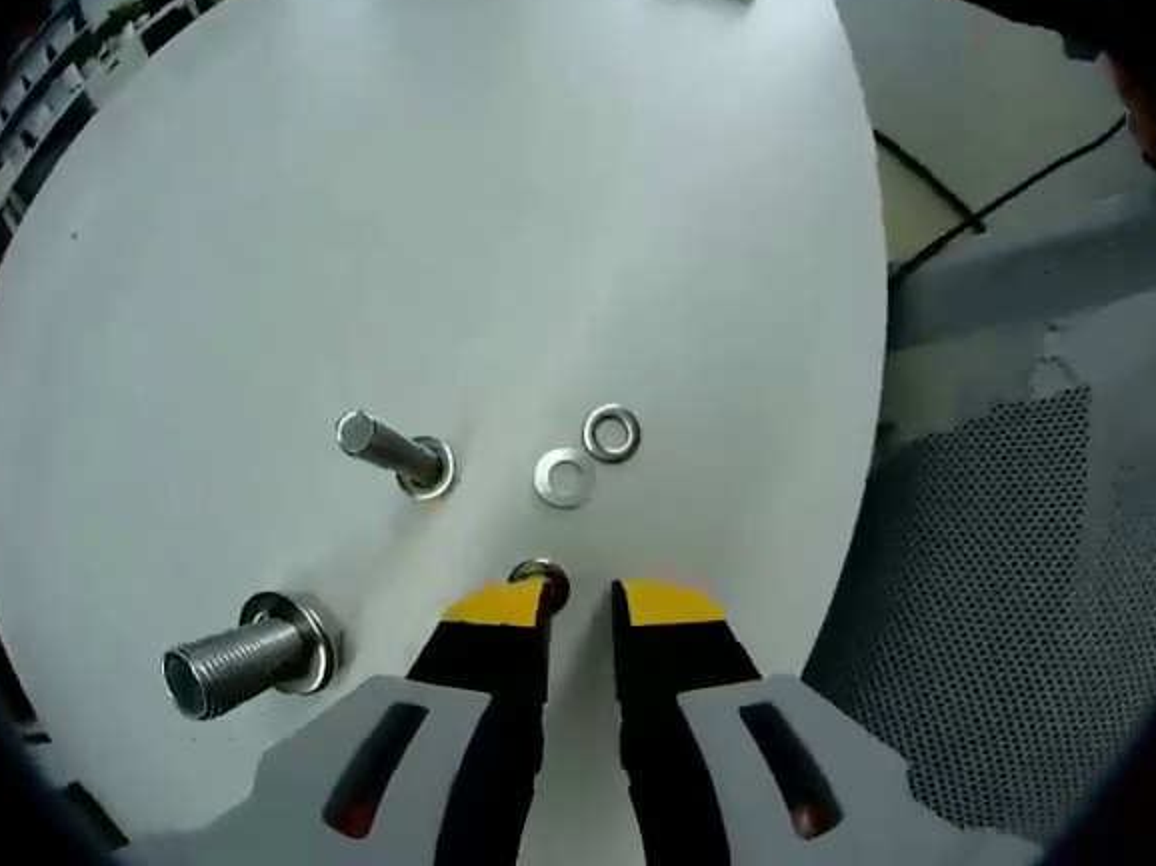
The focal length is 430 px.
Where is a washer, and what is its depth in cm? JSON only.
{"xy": [609, 415], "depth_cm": 14.4}
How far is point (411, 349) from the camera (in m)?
0.14
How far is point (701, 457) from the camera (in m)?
0.14
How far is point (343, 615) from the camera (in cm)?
11.6
